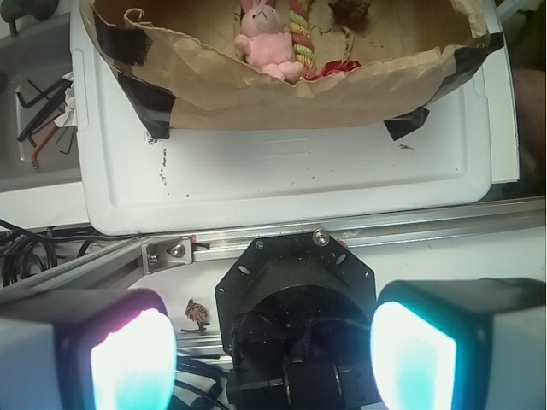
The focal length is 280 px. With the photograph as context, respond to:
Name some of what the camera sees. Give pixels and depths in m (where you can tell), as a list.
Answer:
- aluminium rail [359, 235]: 0.294 m
- white tray [291, 171]: 0.293 m
- rock [350, 9]

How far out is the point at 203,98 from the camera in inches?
7.07

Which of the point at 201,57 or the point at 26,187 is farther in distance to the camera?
the point at 26,187

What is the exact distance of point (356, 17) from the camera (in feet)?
0.891

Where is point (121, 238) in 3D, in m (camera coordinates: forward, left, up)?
(0.310, 0.153, -0.033)

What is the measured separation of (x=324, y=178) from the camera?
0.292 meters

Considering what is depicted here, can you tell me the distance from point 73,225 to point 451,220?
0.417 m

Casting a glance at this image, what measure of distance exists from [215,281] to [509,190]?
34.0 cm

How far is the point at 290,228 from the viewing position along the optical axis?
0.295m

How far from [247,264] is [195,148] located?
0.436ft

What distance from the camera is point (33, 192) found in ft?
1.035

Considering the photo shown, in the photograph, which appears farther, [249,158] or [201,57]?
[249,158]

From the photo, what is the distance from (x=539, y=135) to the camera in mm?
287

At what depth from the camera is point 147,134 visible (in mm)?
297

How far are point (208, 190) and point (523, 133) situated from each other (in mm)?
356

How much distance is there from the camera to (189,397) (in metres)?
0.324

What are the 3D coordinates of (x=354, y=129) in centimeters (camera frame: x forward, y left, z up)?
(29.0, -9.8, 8.2)
